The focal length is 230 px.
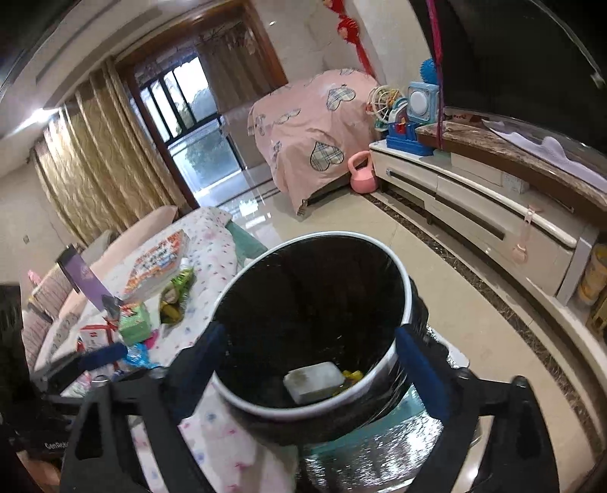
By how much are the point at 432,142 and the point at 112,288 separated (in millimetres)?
1181

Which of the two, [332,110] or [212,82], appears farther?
[212,82]

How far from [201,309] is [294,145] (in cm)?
121.9

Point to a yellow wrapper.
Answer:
[353, 376]

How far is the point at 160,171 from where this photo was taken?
1.821 metres

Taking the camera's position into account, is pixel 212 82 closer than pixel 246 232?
No

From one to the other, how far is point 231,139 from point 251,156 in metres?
0.421

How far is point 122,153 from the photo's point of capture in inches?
61.60

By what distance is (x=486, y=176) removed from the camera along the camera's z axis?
1.824ft

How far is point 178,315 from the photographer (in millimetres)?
280

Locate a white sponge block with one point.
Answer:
[313, 381]

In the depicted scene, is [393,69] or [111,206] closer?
[393,69]

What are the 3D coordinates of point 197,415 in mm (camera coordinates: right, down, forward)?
(-107, 149, 170)

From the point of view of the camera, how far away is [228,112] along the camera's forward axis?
9.321 ft

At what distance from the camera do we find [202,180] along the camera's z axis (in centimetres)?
338.4

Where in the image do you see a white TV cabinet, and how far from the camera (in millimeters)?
(474,216), 640 millimeters

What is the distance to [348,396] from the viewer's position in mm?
123

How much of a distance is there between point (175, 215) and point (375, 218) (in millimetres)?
1834

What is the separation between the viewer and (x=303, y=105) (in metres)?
1.386

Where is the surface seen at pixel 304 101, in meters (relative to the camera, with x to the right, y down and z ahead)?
(-0.029, -1.146, 1.393)
